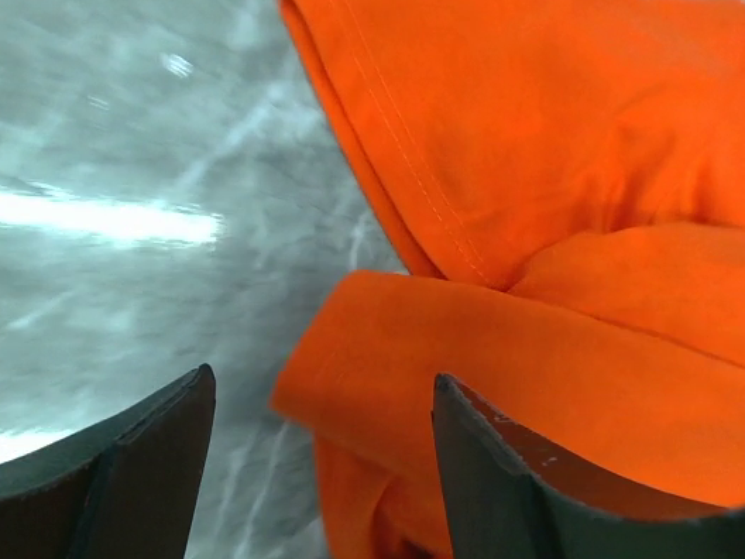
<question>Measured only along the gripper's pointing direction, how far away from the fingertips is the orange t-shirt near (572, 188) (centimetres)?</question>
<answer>In the gripper's forward direction, the gap from the tips to the orange t-shirt near (572, 188) measures 9.4cm.</answer>
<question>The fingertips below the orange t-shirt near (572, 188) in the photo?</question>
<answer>Yes.</answer>
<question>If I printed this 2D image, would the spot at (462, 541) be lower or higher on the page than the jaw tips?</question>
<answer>In the 2D image, the spot at (462, 541) appears lower than the jaw tips.</answer>
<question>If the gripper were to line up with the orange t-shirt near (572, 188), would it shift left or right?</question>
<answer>To line up with the orange t-shirt near (572, 188), the gripper must shift right.</answer>
